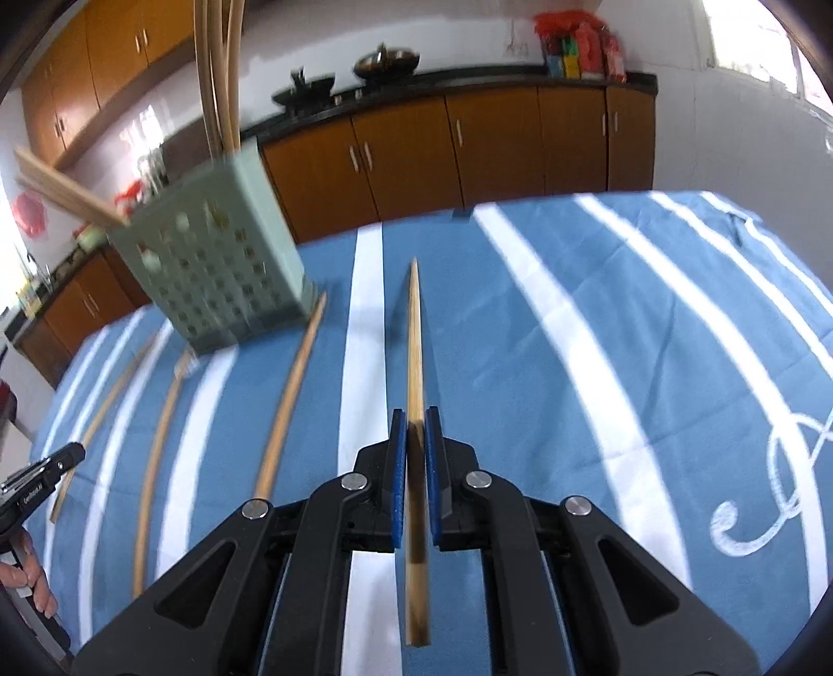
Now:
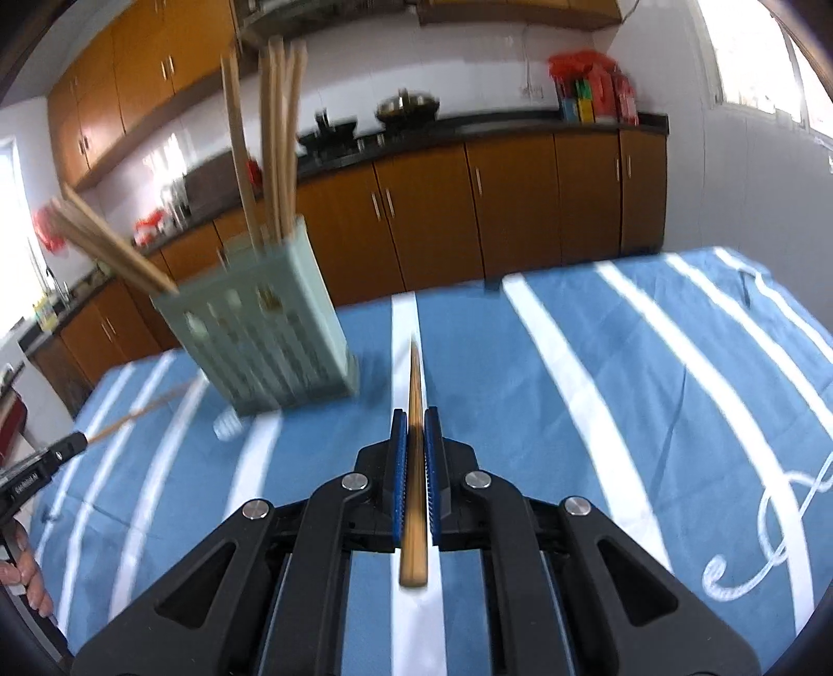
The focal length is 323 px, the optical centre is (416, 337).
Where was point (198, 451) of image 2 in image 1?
[158, 395]
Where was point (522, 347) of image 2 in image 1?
[491, 266]
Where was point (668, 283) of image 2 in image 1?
[653, 215]
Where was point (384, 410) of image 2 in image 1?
[340, 332]
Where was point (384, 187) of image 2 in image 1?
[362, 140]
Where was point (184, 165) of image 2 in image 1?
[161, 134]
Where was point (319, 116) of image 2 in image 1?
[295, 74]
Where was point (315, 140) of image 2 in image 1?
[291, 97]
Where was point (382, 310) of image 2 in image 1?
[347, 240]
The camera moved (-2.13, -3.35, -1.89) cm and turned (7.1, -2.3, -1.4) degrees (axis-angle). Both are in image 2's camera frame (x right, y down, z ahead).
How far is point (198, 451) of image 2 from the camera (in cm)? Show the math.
Same point in image 1: (158, 395)
Lens distortion: too large to triangulate
Depth ≈ 24.3 cm
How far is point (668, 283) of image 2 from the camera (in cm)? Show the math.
Same point in image 1: (653, 215)
Lens distortion: too large to triangulate
Depth ≈ 30.2 cm
